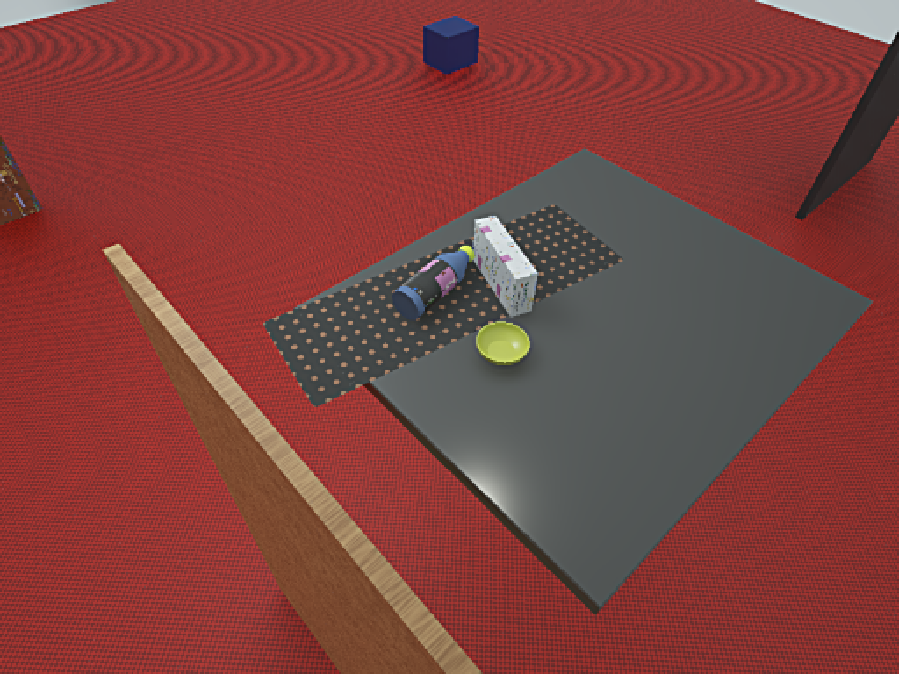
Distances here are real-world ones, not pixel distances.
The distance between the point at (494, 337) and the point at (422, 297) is 13.4cm.
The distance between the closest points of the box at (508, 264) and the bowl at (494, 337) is 3.7cm.
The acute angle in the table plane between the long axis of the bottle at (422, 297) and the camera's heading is 36 degrees.
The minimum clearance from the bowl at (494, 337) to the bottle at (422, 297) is 9.6cm.
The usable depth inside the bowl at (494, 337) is 2.3cm.
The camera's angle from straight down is 42 degrees.
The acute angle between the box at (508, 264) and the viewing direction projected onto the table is 24 degrees.
